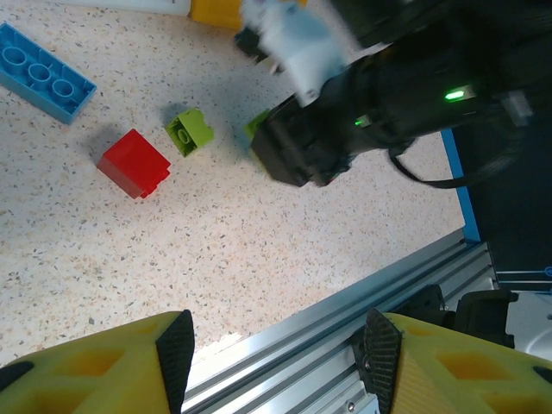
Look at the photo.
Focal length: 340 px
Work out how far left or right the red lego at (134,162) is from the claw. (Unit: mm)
Left 109 millimeters
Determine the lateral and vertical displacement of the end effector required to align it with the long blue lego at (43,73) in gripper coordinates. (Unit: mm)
Left 168 millimeters / up 50 millimeters
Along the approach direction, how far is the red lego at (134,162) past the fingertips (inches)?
6.5 inches
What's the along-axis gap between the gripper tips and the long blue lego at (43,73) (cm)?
18.0 centimeters
